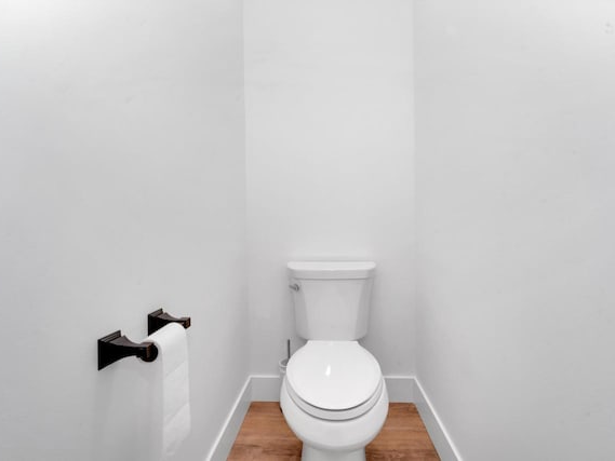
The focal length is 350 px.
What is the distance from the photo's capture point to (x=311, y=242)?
1791 mm

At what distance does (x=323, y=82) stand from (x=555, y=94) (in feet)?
4.05

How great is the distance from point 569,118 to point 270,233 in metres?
1.35

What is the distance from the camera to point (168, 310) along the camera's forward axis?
953 millimetres

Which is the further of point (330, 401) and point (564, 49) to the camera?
point (330, 401)

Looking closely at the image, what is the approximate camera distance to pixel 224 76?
4.85ft

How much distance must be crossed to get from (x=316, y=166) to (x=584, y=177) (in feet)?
4.12

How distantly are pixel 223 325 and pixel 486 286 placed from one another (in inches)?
38.1

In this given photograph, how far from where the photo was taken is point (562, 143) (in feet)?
2.29

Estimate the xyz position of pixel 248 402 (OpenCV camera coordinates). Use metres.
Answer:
(-0.30, 0.87, 1.77)

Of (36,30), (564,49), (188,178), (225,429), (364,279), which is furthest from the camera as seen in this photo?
(364,279)

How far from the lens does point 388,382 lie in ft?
5.89

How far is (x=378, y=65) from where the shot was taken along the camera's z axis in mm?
1766

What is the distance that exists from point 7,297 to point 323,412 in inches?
34.7

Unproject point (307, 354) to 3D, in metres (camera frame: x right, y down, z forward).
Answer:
(0.00, 0.50, 1.40)

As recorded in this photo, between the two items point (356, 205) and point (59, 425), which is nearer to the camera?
point (59, 425)

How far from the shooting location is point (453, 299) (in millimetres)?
1271

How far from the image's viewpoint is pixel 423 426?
62.7 inches

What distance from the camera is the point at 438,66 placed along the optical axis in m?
1.43

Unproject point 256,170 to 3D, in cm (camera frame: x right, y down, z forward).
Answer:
(-26, -31, 181)

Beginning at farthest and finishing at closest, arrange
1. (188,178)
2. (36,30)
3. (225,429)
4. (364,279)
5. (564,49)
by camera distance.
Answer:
(364,279) > (225,429) > (188,178) > (564,49) > (36,30)

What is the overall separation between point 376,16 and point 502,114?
1138 millimetres

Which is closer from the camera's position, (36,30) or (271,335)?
(36,30)
